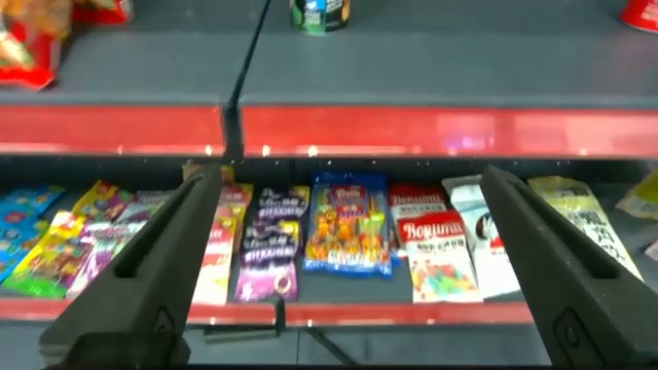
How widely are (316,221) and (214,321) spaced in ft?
0.832

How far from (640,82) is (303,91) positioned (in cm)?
30.2

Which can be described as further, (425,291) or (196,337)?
(196,337)

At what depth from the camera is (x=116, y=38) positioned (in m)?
0.371

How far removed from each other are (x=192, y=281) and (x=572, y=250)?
10.5 cm

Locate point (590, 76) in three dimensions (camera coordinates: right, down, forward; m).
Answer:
(0.242, -0.107, 0.309)

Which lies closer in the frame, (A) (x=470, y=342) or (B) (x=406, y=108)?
(B) (x=406, y=108)

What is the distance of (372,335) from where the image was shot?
3.038 feet

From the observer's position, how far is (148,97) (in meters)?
0.284

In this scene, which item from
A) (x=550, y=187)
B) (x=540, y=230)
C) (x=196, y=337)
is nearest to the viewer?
(x=540, y=230)

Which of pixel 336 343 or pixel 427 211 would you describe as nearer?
pixel 427 211

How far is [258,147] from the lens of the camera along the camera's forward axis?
28.9cm

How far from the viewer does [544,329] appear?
0.090m

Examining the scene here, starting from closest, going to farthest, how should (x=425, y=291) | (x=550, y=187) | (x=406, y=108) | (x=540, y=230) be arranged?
1. (x=540, y=230)
2. (x=406, y=108)
3. (x=425, y=291)
4. (x=550, y=187)

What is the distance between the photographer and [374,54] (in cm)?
33.5

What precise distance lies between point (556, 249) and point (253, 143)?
0.243 m

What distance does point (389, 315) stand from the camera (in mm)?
588

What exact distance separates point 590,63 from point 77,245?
2.808 feet

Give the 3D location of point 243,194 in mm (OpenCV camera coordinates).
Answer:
(-183, 7, 723)

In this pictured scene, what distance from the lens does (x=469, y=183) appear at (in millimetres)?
695

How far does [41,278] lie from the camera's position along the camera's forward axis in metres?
0.614

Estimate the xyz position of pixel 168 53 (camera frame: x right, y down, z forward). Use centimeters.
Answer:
(-16.3, -14.0, 34.1)

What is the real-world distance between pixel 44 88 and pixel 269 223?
1.411 feet
